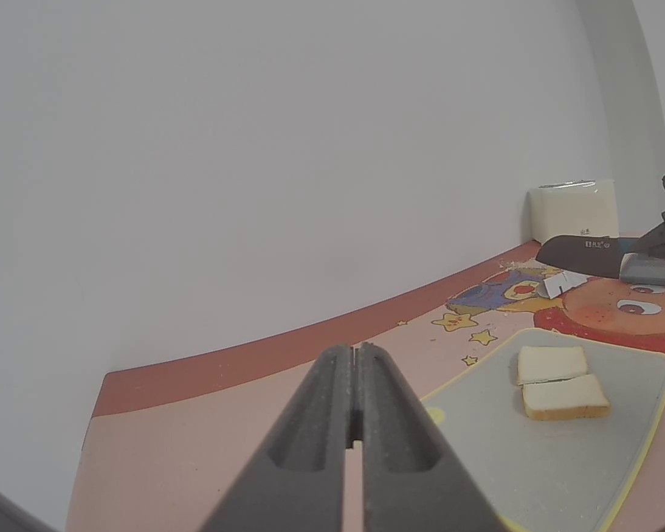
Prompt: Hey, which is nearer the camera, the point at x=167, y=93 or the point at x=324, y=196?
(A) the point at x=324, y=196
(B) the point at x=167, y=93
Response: B

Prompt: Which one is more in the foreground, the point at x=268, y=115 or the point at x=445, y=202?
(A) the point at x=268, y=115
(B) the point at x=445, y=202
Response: A

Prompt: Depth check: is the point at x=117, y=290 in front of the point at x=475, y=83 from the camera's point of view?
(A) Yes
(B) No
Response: A

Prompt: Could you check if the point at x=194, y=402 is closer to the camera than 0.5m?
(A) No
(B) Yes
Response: B

